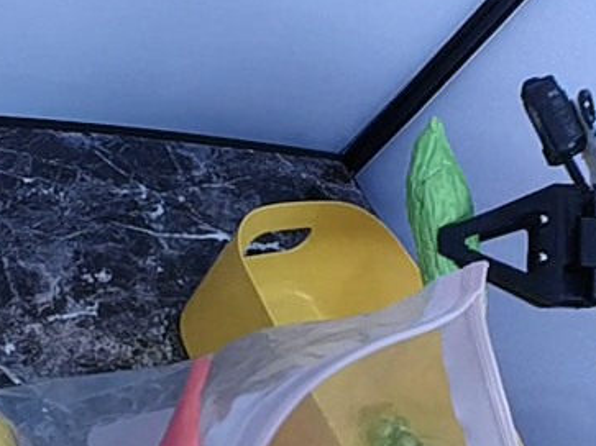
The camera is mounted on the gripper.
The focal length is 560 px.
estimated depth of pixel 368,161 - 89.1 cm
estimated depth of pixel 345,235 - 52.7 cm
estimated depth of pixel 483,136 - 77.3 cm
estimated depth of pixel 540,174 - 71.7 cm
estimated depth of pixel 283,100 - 71.3 cm
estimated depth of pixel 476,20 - 74.4 cm
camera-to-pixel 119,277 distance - 44.4 cm
